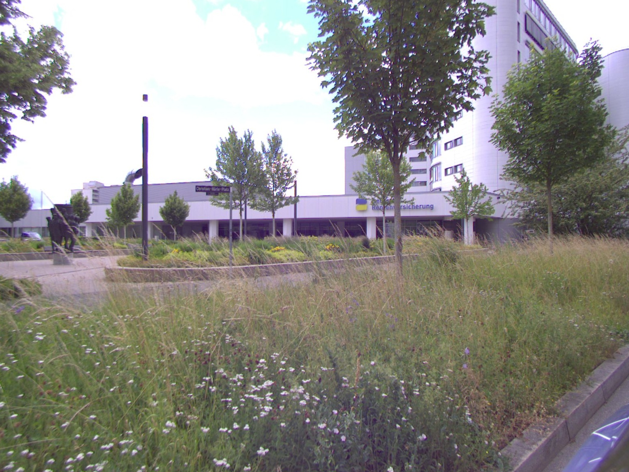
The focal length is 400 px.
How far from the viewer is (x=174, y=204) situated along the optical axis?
1620 inches

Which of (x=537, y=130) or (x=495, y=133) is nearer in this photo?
(x=537, y=130)

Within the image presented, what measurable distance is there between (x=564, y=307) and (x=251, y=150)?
1654cm

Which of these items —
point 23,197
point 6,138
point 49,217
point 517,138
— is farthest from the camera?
point 23,197

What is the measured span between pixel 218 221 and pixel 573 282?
52.2m

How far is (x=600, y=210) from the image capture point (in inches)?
716

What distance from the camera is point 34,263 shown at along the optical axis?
2157cm

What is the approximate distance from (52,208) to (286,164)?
13.7m

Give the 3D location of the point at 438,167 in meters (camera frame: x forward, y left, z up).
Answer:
(56.10, -16.79, 9.01)

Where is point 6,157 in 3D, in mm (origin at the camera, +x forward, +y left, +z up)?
(11355, 9253, 2267)

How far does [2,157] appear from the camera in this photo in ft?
37.0

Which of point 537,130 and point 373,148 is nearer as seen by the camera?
point 373,148

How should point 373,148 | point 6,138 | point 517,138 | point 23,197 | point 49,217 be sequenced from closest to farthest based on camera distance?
point 373,148 → point 6,138 → point 517,138 → point 49,217 → point 23,197

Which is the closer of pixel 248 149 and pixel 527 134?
pixel 527 134

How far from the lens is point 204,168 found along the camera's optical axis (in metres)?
20.4

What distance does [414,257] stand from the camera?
10.1 m

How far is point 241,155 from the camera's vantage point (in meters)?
20.7

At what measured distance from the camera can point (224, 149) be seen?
68.5 feet

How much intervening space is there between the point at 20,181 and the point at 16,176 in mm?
678

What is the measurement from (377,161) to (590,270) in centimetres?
1452

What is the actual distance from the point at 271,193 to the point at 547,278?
1811 cm

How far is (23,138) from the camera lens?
11.8 metres

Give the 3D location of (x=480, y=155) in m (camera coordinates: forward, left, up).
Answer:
(48.27, -19.13, 9.01)
